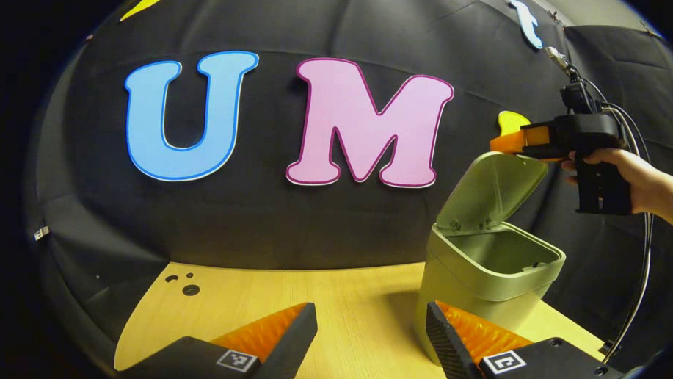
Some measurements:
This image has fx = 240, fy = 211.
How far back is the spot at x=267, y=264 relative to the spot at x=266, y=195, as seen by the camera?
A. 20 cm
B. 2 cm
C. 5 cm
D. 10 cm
D. 10 cm
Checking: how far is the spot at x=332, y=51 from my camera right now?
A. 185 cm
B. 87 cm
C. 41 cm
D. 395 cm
C. 41 cm
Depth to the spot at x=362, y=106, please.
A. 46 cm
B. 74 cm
A. 46 cm
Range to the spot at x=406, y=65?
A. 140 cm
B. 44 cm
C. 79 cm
B. 44 cm
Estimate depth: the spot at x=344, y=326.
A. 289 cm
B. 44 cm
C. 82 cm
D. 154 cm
B. 44 cm
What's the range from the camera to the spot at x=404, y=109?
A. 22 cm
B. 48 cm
B. 48 cm
